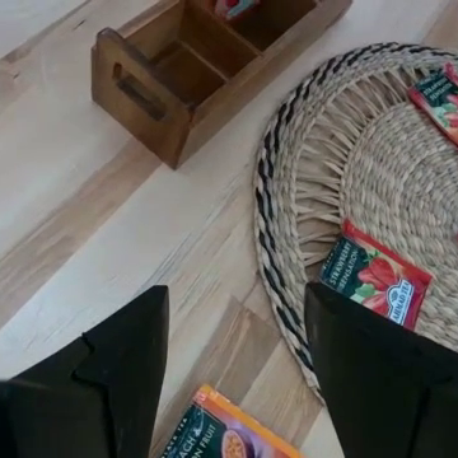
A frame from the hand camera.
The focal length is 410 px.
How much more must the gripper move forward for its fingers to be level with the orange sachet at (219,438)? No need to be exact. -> The orange sachet at (219,438): 8 cm.
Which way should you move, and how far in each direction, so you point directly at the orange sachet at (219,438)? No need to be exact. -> Shift it 0 cm left and 13 cm down.
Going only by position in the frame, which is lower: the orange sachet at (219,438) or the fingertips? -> The orange sachet at (219,438) is lower in the frame.
